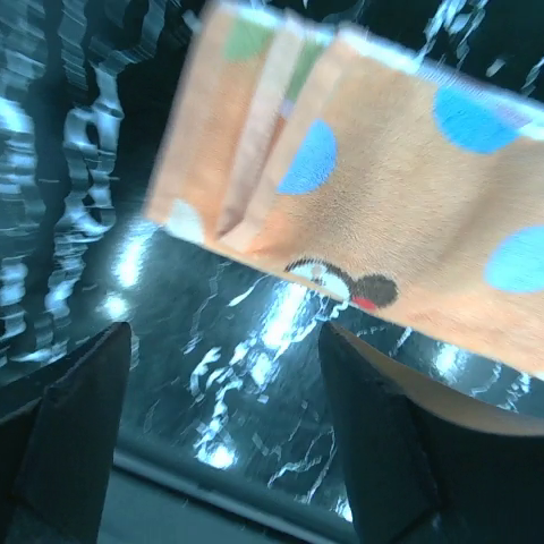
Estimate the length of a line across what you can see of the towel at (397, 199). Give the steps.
Actual size ~ 12.5 cm
Edges: (355, 305), (449, 69)
Apparent size = sqrt((449 - 355)**2 + (305 - 69)**2) = 254 px
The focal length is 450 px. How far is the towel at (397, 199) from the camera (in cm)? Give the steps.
Distance = focal length * actual size / apparent size = 450 * 12.5 / 254 = 22.1 cm
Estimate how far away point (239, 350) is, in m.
0.285
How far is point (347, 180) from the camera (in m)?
0.230
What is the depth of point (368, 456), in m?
0.101
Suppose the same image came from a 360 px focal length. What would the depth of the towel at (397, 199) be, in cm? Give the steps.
Distance = focal length * actual size / apparent size = 360 * 12.5 / 254 = 17.7 cm
